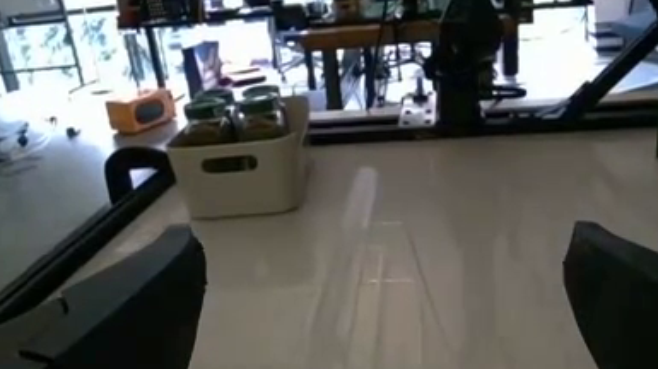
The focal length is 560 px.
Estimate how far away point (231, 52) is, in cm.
328.9
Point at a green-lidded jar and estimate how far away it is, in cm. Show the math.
Location: (262, 123)
Edges: (240, 120), (284, 115)
Apparent span = sqrt((284 - 240)^2 + (120 - 115)^2) = 44 px
True span: about 5.4 cm
Depth = focal length * true span / apparent span = 560 * 5.4 / 44 = 68.7 cm
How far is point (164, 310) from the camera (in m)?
0.085
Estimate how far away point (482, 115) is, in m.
0.775
